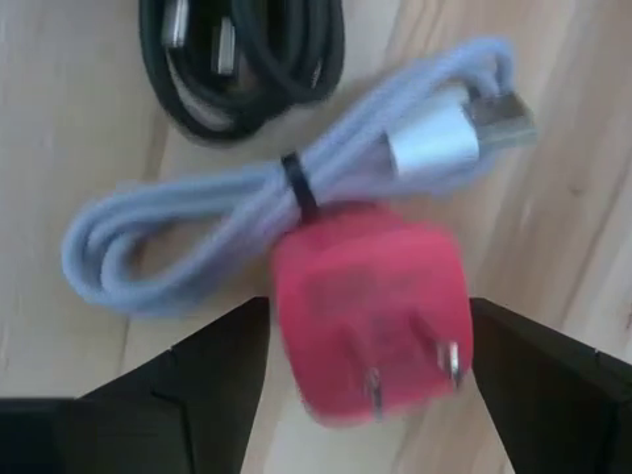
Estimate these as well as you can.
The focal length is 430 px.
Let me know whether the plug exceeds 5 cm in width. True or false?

false

